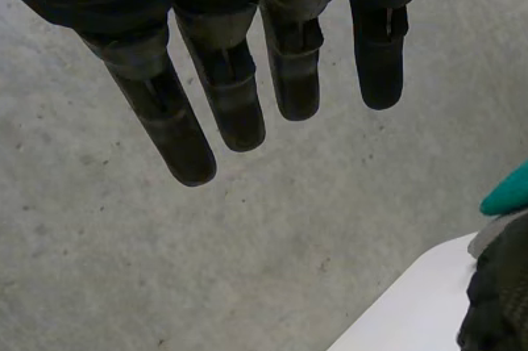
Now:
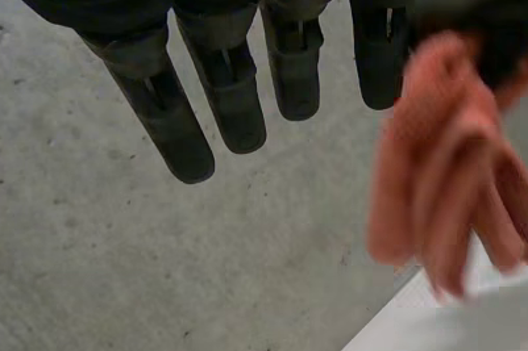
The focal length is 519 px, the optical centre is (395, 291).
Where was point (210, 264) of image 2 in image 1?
[185, 271]
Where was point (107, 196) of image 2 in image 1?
[79, 202]
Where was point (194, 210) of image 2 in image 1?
[169, 217]
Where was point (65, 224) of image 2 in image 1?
[34, 230]
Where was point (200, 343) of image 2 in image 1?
out of view
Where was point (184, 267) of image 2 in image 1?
[159, 274]
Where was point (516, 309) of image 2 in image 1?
hidden
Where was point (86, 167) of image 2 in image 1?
[57, 173]
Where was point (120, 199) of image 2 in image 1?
[93, 205]
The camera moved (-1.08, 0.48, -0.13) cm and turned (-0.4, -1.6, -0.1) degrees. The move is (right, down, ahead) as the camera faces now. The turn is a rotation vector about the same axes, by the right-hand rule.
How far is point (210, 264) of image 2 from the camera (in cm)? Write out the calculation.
Same point in image 1: (185, 271)
Lens distortion: small
With the camera's turn undone = (185, 271) rotated by (0.4, 1.6, 0.1) degrees = (202, 267)
Parallax in x = 202 - 210 = -8 px, too small to triangulate
Depth by eye ≈ 70.6 cm
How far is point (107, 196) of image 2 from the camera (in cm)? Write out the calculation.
Same point in image 1: (79, 202)
Lens distortion: small
With the camera's turn undone = (79, 202) rotated by (0.4, 1.6, 0.1) degrees = (98, 199)
Parallax in x = 98 - 107 = -9 px, too small to triangulate
Depth by eye ≈ 63.4 cm
